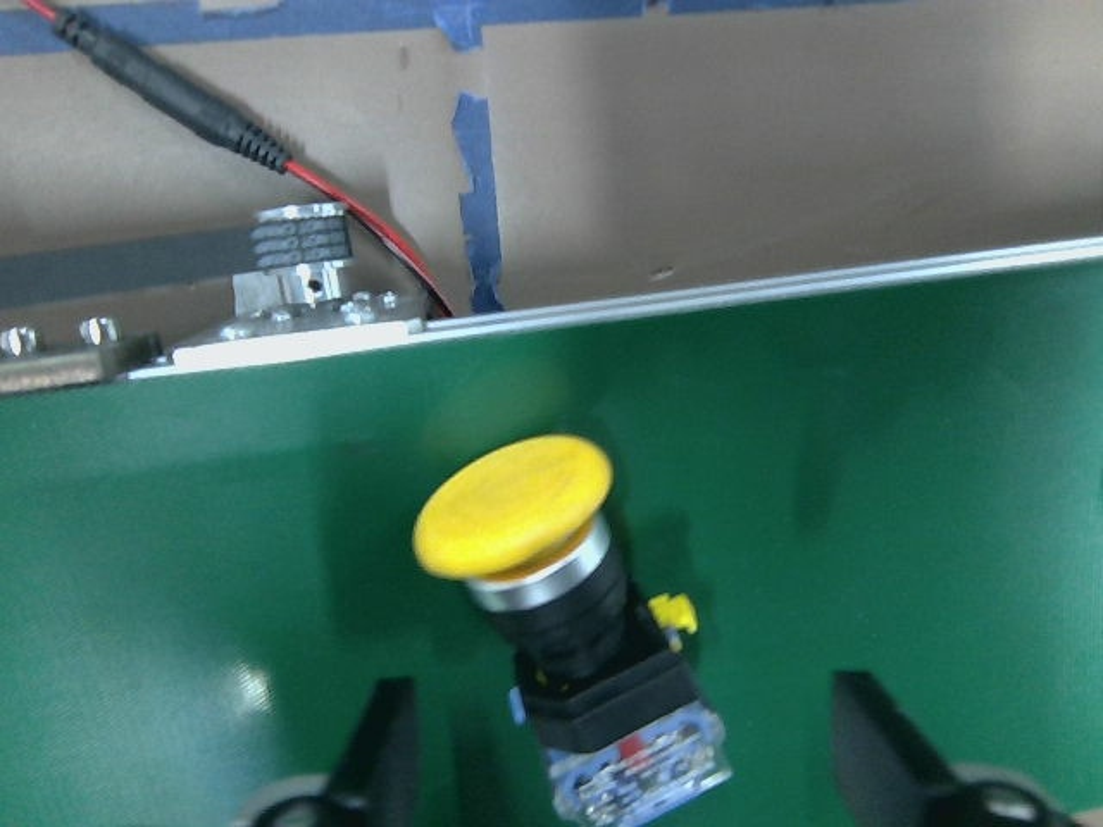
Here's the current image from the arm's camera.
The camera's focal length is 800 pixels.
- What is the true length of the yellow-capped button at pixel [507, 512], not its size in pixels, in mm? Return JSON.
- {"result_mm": 41}
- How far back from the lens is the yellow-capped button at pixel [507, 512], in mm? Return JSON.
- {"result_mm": 148}
